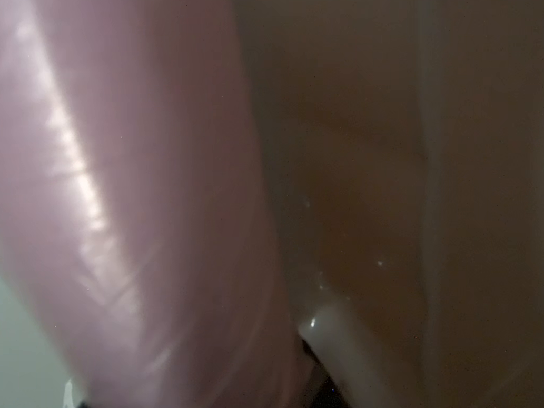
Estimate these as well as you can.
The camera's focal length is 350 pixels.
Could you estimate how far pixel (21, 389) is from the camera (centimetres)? 9.9 cm.
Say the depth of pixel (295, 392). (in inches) 3.0 in.
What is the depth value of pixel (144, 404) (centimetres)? 5.9 cm.
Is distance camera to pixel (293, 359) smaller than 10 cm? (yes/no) Yes.
